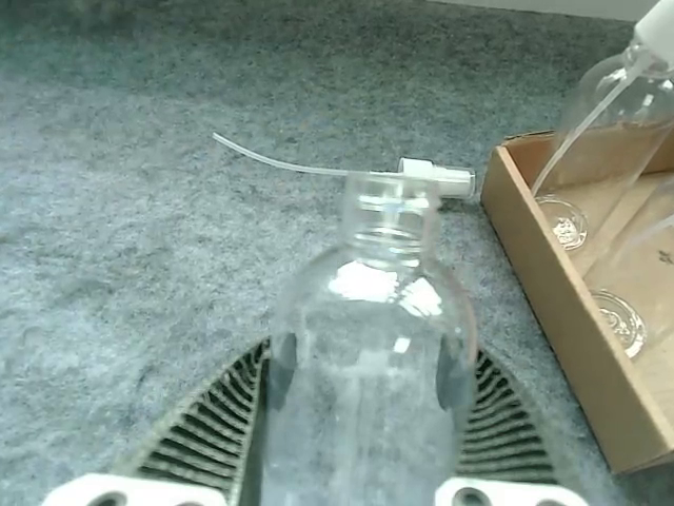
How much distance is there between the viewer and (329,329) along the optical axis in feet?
0.397

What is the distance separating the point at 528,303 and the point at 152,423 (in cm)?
18.2

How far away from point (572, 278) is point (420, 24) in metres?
0.266

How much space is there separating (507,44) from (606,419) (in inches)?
11.29

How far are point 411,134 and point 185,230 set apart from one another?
152mm

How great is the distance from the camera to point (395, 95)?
1.082ft

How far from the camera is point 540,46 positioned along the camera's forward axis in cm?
36.4

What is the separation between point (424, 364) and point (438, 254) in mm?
140

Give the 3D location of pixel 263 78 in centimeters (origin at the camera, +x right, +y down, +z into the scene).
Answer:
(-6.0, -12.4, 33.7)

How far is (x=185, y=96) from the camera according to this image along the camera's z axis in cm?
32.3

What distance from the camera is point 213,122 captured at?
309 millimetres

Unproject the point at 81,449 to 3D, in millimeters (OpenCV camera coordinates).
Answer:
(-108, 79, 192)

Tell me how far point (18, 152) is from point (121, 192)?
7.6 cm

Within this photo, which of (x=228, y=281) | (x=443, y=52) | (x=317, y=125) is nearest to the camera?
(x=228, y=281)

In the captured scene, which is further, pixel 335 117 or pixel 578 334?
pixel 335 117

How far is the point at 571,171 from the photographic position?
22.4 cm

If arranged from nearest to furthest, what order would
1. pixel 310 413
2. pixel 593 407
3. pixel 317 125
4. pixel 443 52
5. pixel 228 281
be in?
pixel 310 413 < pixel 593 407 < pixel 228 281 < pixel 317 125 < pixel 443 52

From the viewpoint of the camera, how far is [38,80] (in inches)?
12.96

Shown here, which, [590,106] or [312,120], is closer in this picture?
[590,106]

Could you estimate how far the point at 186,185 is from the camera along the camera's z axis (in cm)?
27.7

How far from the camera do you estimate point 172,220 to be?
26.2cm

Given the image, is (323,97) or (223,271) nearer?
(223,271)

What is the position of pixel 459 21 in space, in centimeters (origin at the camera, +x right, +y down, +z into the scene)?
(8.9, -18.6, 38.2)
